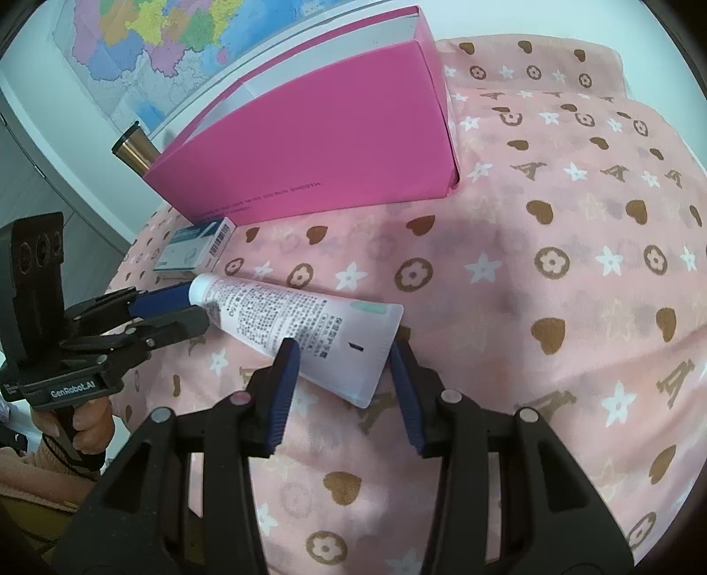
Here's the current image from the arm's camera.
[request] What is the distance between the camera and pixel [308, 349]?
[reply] 12.8 cm.
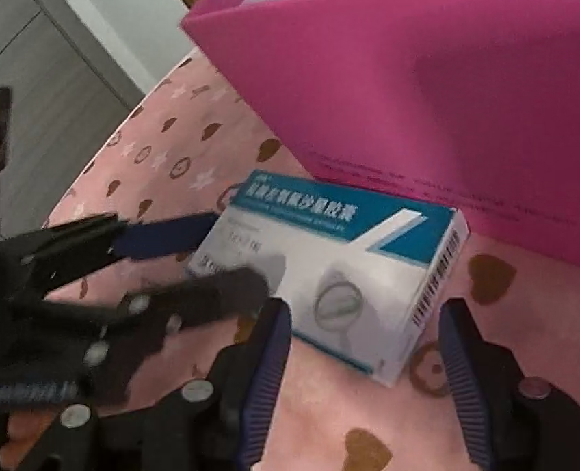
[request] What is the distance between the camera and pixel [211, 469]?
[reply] 7.2 cm.
